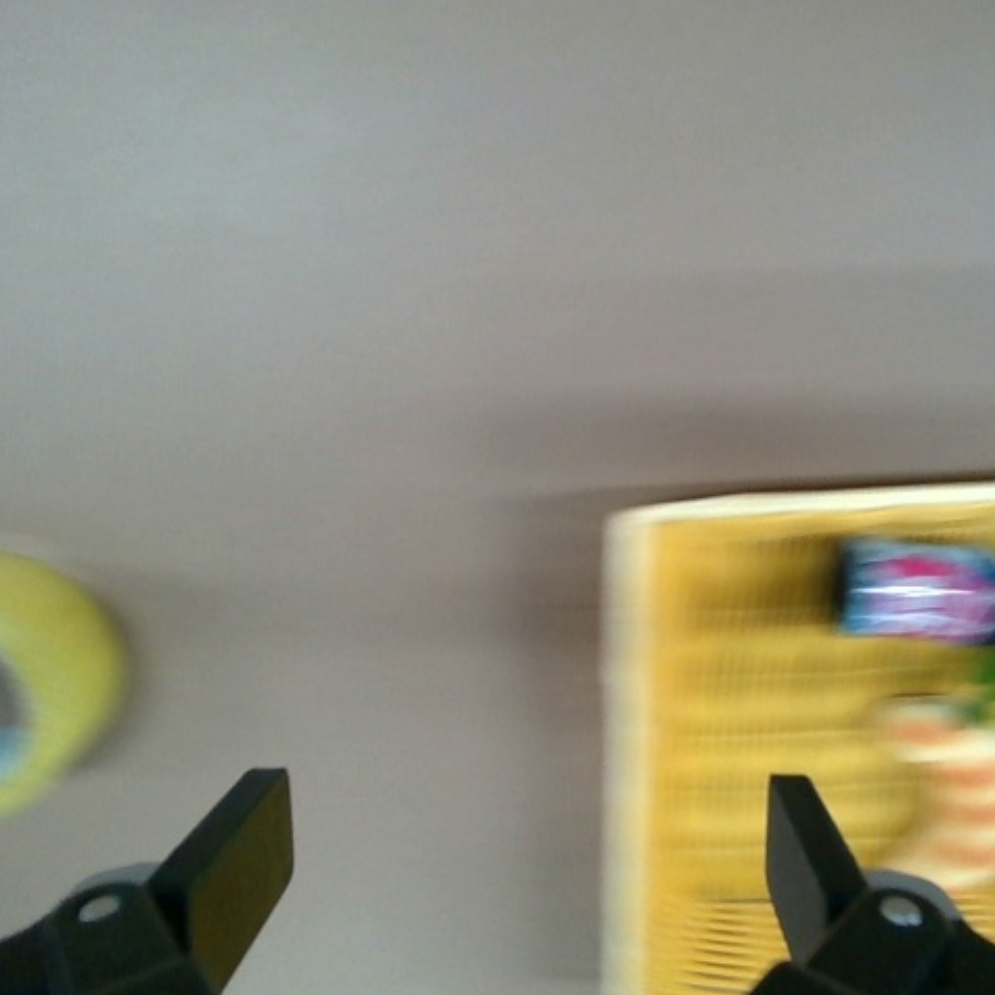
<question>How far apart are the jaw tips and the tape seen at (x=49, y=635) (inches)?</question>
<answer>12 in</answer>
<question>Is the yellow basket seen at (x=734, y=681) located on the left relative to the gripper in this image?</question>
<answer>no</answer>
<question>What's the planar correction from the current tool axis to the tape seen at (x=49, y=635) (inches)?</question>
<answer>9 in to the left / 1 in down</answer>
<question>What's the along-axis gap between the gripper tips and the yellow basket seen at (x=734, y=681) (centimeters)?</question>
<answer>24 cm</answer>
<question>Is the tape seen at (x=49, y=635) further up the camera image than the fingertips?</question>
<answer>yes</answer>
